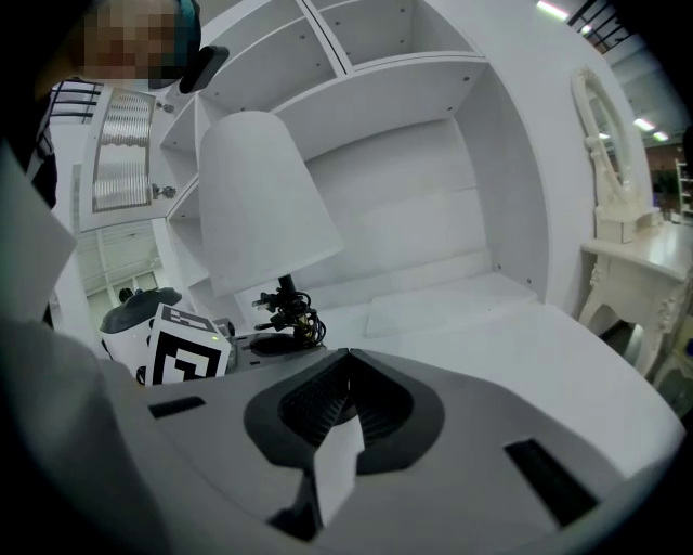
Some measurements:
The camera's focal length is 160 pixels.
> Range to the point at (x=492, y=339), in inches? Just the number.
8.6
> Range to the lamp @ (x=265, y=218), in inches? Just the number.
4.7
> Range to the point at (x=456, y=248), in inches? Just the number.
17.3
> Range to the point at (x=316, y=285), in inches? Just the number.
23.4
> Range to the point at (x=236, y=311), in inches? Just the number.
22.6
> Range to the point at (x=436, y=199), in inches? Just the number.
16.3
